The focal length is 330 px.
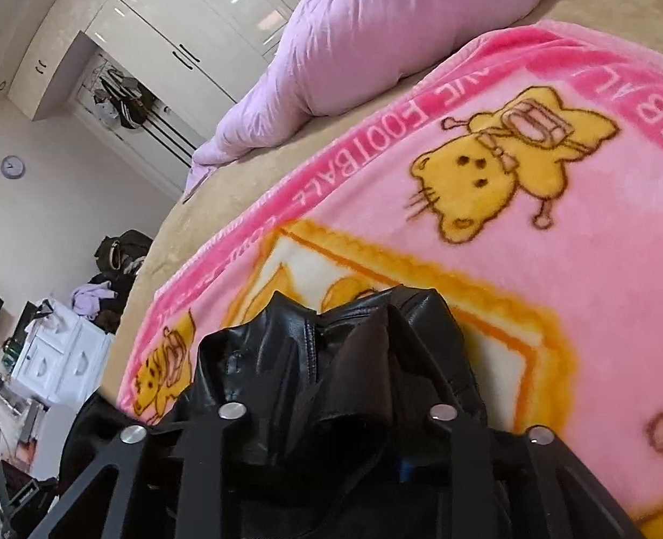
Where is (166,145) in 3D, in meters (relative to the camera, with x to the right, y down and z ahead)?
(-1.688, -1.253, 2.894)

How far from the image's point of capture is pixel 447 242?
27.3 centimetres

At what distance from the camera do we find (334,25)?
0.49 metres

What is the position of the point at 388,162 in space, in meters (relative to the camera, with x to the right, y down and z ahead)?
(0.072, -0.135, 0.399)

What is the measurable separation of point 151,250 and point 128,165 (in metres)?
2.31

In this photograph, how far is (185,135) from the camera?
2.83 m

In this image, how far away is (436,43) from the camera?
1.605ft

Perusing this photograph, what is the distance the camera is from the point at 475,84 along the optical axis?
1.188ft

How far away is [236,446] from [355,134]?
1.546 ft

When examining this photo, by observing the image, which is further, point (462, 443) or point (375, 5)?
point (375, 5)

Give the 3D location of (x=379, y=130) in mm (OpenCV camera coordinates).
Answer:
(68, -199, 441)

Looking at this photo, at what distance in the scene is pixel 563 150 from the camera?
22.5 centimetres

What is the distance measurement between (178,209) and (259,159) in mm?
747

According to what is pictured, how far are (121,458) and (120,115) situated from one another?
3550 mm

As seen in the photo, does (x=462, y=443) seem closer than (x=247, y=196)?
Yes

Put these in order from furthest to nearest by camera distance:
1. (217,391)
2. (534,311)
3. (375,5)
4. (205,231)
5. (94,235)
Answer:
(94,235)
(205,231)
(375,5)
(217,391)
(534,311)

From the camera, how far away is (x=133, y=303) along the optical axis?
1.02m

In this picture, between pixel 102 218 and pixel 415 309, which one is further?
pixel 102 218

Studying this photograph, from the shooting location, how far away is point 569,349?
15.6cm

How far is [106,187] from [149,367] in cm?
283.5

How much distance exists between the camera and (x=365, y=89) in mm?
621

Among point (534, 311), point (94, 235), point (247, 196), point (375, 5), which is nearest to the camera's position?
point (534, 311)

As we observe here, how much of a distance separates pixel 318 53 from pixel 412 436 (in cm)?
66.7
